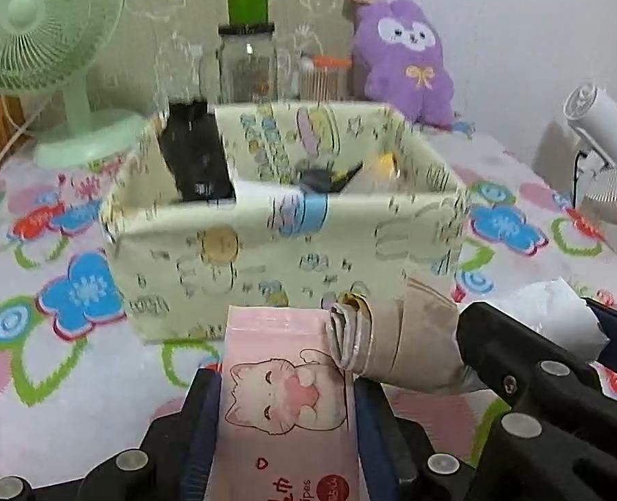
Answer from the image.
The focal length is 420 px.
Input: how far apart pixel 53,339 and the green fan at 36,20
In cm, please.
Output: The distance from pixel 53,339 to the green fan at 36,20 is 32.3 centimeters.
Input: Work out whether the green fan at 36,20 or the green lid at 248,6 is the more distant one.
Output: As for the green fan at 36,20 and the green lid at 248,6, the farther away is the green lid.
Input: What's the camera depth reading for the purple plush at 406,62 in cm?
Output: The purple plush at 406,62 lies at roughly 54.0 centimeters from the camera.
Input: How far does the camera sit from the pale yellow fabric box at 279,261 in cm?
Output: Looking through the camera, the pale yellow fabric box at 279,261 is about 21.8 centimeters away.
